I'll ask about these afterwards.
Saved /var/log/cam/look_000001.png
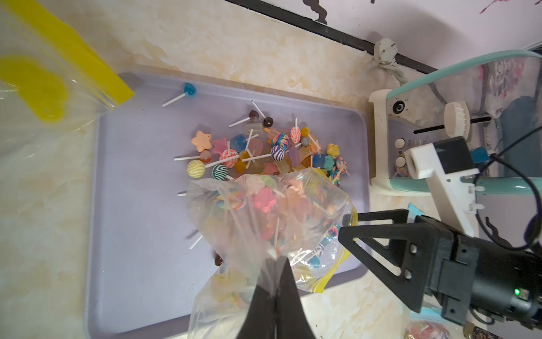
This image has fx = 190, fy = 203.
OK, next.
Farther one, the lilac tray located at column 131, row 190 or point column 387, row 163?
point column 387, row 163
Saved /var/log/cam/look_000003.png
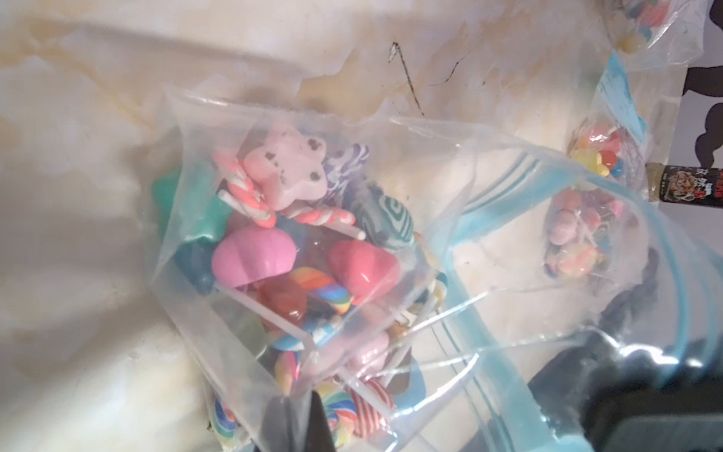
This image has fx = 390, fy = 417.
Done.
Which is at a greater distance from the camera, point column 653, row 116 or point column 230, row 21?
point column 653, row 116
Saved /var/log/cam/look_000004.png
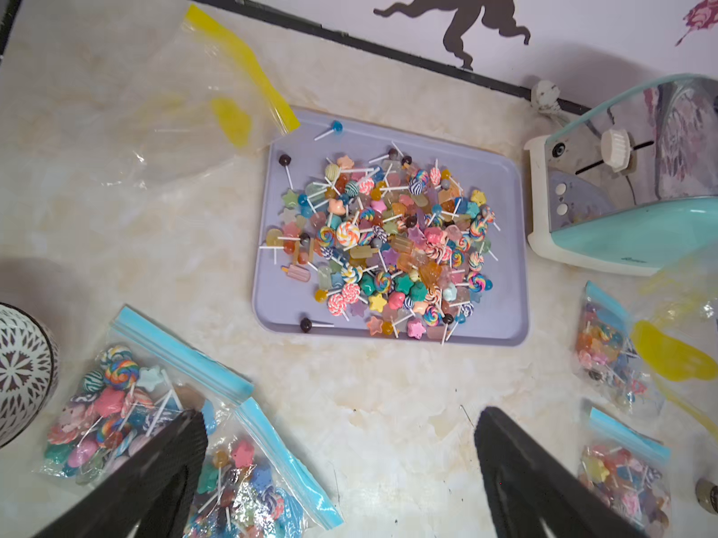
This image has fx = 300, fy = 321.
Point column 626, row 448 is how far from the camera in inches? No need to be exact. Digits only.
18
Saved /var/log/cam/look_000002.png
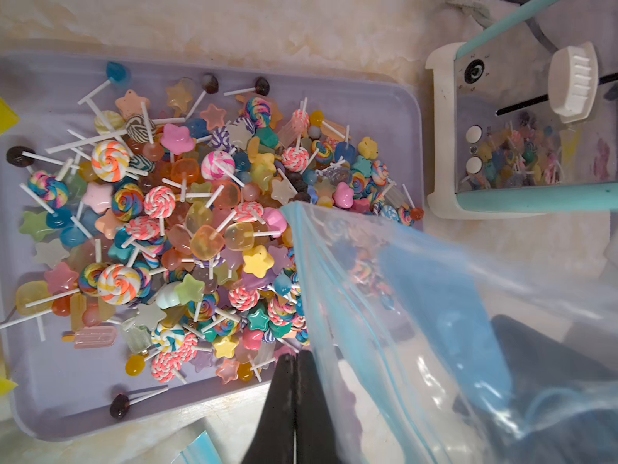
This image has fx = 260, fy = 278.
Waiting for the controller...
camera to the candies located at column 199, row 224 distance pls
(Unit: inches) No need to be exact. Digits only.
7
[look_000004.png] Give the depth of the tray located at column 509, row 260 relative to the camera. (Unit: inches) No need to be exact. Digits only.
18
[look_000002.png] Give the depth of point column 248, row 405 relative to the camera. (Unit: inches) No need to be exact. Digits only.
10
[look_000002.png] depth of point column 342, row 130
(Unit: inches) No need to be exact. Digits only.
10
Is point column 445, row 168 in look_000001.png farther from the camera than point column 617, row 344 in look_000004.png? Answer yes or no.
No.
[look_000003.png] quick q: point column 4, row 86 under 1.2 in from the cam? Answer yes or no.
No.
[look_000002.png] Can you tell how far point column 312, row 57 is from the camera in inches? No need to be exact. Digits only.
10
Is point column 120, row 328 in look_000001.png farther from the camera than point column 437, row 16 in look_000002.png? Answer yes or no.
No.
